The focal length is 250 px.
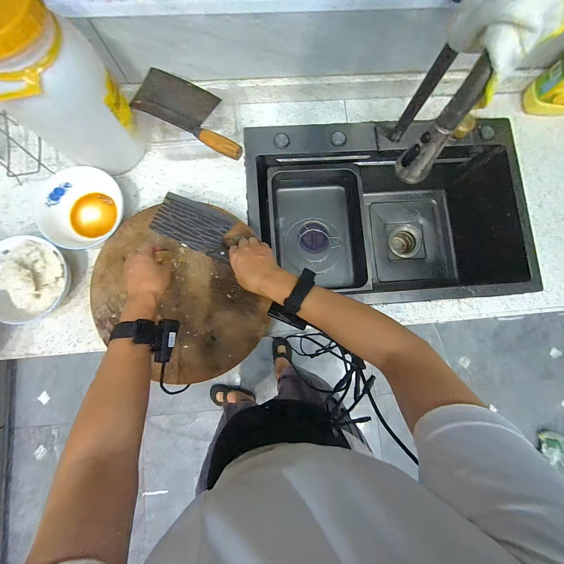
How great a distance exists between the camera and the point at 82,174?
1.836ft

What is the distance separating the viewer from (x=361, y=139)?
610 millimetres

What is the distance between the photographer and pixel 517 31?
23.5cm

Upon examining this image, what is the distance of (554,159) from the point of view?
0.63 m

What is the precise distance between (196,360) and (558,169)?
3.240ft

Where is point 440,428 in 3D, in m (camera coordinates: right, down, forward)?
(0.140, 0.130, 0.220)

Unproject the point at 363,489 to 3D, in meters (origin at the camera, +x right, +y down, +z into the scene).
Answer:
(0.072, 0.183, 0.220)

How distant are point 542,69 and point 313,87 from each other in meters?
0.54

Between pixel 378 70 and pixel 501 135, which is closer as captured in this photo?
pixel 378 70

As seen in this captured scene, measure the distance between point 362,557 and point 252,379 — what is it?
1.20 metres

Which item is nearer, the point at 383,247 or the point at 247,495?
the point at 247,495

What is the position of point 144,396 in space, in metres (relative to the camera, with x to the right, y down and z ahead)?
(-0.190, 0.158, 0.344)

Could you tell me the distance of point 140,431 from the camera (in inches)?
12.60

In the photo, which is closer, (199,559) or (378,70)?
(199,559)

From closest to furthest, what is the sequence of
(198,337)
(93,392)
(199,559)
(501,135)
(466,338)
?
(199,559), (93,392), (198,337), (501,135), (466,338)

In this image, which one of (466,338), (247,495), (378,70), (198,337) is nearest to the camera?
(247,495)

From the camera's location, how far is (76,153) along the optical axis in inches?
19.55

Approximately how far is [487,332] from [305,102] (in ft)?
5.04

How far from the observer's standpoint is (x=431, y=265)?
2.706ft

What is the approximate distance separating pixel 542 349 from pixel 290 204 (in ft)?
5.83

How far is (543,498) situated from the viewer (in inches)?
6.20

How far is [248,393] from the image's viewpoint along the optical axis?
128.7 cm

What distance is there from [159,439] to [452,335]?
1661mm
